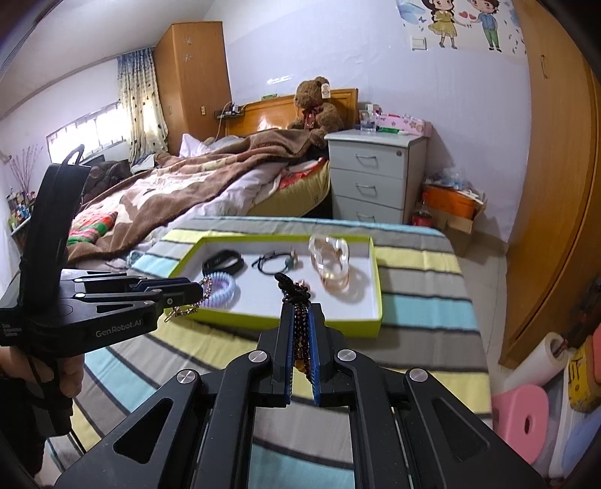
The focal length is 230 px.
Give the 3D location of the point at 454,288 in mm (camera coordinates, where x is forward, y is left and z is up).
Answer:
(258, -210, -48)

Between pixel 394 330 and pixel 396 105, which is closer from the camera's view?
pixel 394 330

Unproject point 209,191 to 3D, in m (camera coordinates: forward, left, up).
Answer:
(0.882, 0.370, 0.253)

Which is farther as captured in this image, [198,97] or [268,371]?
[198,97]

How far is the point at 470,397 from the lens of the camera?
0.464 feet

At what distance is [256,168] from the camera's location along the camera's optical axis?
91.9cm

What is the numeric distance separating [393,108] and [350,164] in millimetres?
558

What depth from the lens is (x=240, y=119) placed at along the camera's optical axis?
1.867 metres

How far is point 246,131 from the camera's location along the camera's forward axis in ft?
6.221

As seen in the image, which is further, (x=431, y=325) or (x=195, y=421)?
(x=431, y=325)

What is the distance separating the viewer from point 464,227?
0.910m

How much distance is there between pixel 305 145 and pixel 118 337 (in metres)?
1.210

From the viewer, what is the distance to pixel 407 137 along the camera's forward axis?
0.886 metres

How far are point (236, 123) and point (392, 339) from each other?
7.472ft

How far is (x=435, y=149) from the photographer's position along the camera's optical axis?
3.441 ft

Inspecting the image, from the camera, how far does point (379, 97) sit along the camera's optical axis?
1105mm

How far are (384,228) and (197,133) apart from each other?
217.7 cm
